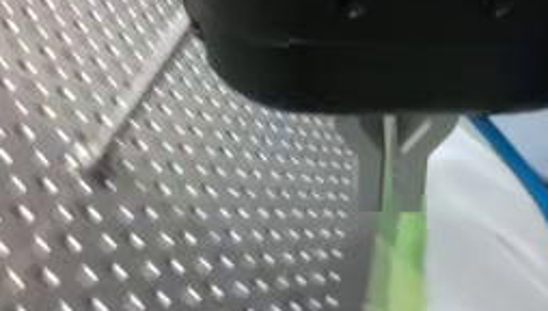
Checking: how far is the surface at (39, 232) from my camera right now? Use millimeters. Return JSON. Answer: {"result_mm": 257}
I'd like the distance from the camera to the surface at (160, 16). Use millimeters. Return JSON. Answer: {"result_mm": 441}
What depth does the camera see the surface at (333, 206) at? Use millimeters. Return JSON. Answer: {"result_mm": 404}
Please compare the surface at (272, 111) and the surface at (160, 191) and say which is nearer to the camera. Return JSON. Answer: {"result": "surface at (160, 191)"}
